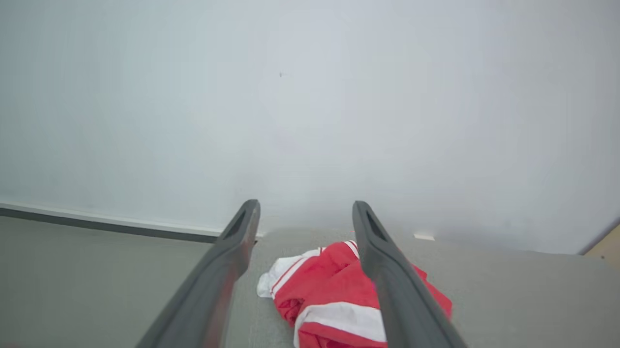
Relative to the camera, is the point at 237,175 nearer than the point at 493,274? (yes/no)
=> No
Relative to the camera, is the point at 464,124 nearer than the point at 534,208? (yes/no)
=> Yes
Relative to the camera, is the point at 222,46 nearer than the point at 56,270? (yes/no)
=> Yes
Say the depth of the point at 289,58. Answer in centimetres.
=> The point at 289,58 sits about 51.4 cm away.
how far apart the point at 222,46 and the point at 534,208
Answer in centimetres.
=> Somewhere around 106.5 cm.
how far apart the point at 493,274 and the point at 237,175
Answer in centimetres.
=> It's about 65.8 cm.
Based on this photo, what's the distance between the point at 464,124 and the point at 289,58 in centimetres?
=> About 47.2 cm apart.
